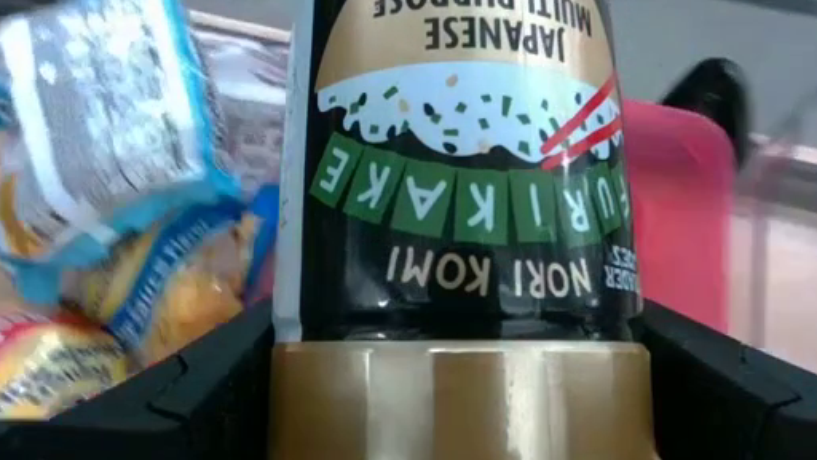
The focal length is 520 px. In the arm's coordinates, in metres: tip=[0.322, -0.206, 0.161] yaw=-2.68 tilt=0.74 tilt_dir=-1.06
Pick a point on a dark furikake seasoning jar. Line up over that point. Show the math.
Dark furikake seasoning jar: at (465, 147)
Where the gripper would land: (455, 317)
Offset right in the image ≈ 0.000 m
Offset up in the image ≈ 0.014 m
Image right, in the arm's axes = (cos(yaw), sin(yaw)) = (cos(-2.68), sin(-2.68)) = (-0.895, -0.445)
Image up, in the arm's axes = (-sin(yaw), cos(yaw)) = (0.445, -0.895)
Move = offset right · image right + offset up · image up = 0.000 · (-0.895, -0.445) + 0.014 · (0.445, -0.895) = (0.006, -0.013) m
New position = tip + move = (0.322, -0.206) + (0.006, -0.013) = (0.328, -0.219) m
Distance to move = √(0.006² + (-0.013)²) = 0.014 m
Lined up before moving (within 0.02 m)? 0.014 < 0.02, so yes
